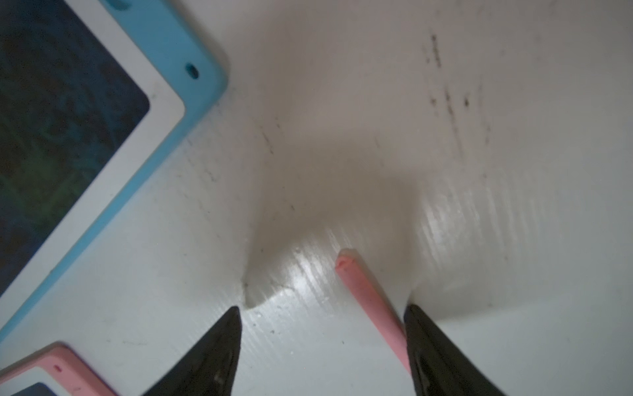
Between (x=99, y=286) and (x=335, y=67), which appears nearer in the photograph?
(x=335, y=67)

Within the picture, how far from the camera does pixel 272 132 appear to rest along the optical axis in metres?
0.078

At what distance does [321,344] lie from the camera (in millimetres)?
103

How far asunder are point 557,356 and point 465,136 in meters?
0.102

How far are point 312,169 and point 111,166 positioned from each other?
0.076m

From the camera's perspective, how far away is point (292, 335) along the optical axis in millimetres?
102

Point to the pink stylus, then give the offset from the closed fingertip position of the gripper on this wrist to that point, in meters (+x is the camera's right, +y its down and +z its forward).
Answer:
[370, 294], offset (0.021, -0.012, -0.002)

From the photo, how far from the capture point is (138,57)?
7.3 cm

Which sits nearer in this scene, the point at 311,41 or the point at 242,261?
the point at 311,41

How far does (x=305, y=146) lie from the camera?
7.9cm

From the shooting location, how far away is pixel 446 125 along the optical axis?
7.4 centimetres

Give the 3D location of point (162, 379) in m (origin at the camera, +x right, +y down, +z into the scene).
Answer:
(-0.043, 0.047, 0.061)

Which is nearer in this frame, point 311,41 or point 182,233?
point 311,41

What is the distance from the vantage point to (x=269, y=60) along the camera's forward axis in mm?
72

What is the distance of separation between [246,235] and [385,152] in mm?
62

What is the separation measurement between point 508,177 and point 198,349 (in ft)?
0.385

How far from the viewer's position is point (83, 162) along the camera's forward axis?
0.274 ft

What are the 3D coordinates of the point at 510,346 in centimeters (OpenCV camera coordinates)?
(8.3, 6.1, 9.6)
